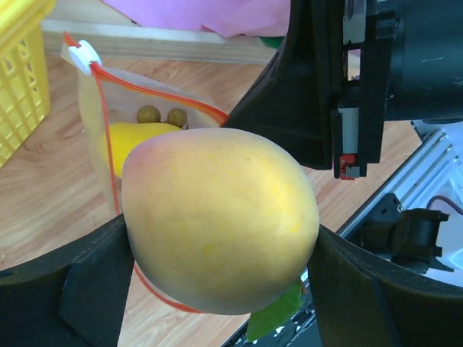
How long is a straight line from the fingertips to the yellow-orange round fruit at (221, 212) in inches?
2 in
